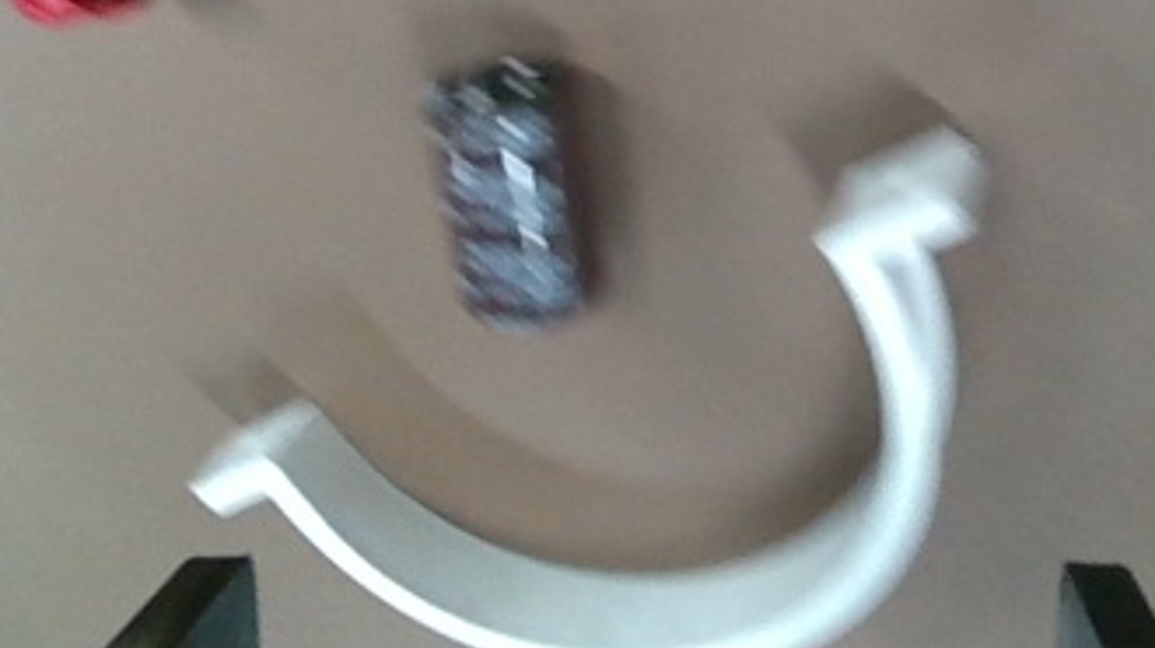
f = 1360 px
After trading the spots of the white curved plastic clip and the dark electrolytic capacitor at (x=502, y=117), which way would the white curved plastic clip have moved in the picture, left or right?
Left.
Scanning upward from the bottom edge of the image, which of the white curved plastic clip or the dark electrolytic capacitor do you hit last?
The dark electrolytic capacitor.
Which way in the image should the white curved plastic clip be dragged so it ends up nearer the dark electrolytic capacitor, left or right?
Left.
